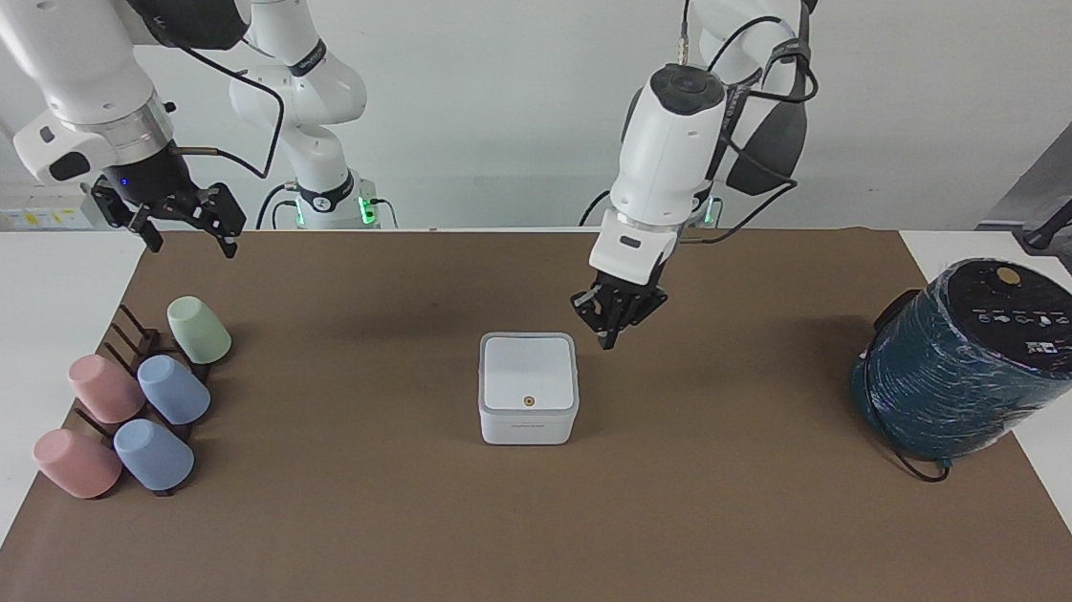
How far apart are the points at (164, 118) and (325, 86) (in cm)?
56.8
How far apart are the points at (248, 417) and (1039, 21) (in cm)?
217.6
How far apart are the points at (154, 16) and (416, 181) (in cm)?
141.6
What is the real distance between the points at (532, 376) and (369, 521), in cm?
32.6
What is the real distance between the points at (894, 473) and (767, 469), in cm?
20.7
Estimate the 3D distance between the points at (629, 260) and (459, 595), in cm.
52.8
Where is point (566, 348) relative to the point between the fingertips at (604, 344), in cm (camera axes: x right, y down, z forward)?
-4.0, 0.6, 13.0
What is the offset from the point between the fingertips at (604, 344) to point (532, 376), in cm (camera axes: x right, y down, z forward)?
-9.5, 4.8, 9.6
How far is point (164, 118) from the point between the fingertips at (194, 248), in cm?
19.1
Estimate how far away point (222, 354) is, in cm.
102.6
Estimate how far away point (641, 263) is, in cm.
58.7
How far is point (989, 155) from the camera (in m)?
1.925
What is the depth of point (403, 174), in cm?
189.7
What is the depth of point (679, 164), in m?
0.548
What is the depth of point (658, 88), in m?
0.529
